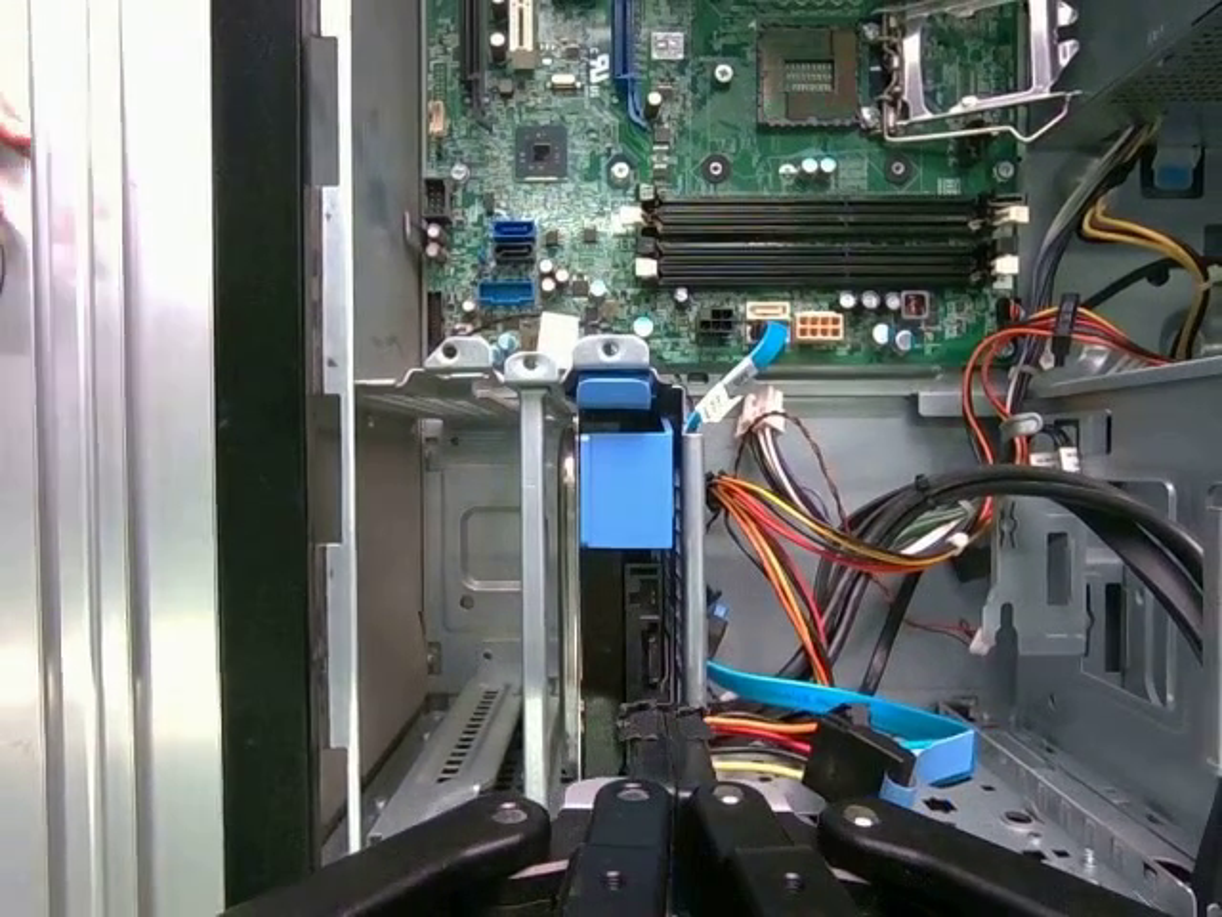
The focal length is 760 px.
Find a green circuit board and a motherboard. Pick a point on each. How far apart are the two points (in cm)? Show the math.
Green circuit board: at (701, 52), depth: about 31.0 cm
Motherboard: at (673, 172), depth: about 31.1 cm
Offset in the image plane: about 5.2 cm
Depth offset = 31.1 - 31.0 = 0.1 cm
Distance = sqrt(offset in the image plane^2 + depth offset^2) = sqrt(5.2^2 + 0.1^2) = 5.2 cm
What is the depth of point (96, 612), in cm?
33.0
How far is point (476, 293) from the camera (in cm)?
30.8
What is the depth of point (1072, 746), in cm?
28.1
